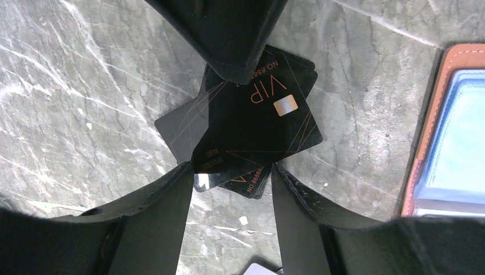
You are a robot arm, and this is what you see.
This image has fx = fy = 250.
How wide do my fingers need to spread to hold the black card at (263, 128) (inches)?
Best guess: 2.6 inches.

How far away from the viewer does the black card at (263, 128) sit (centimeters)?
13.9 centimeters or so.

